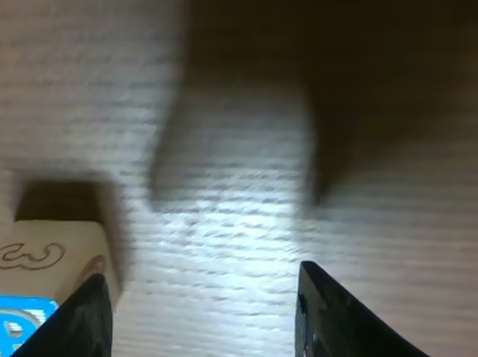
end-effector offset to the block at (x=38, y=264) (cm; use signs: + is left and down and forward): [3.9, -0.1, 1.3]
